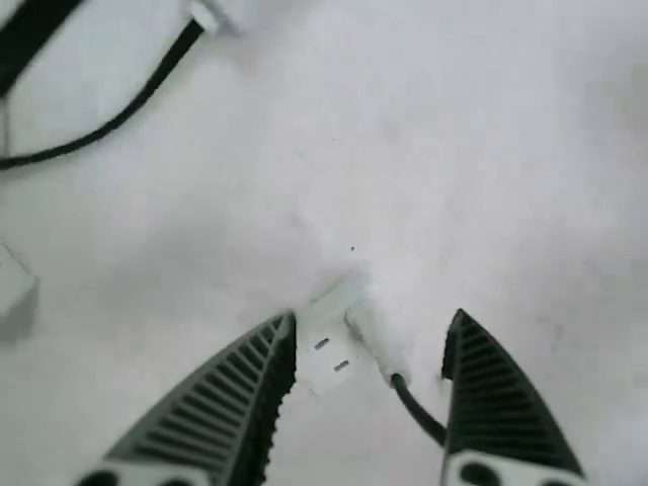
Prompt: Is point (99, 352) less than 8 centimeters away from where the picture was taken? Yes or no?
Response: No

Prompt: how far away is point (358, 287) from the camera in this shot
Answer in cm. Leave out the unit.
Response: 17.4

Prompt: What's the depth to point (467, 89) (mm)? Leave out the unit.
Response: 144

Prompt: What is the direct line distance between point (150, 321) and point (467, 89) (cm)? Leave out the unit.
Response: 14.2

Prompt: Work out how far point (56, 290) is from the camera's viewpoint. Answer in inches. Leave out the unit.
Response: 6.9

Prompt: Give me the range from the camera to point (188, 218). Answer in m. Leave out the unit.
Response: 0.163

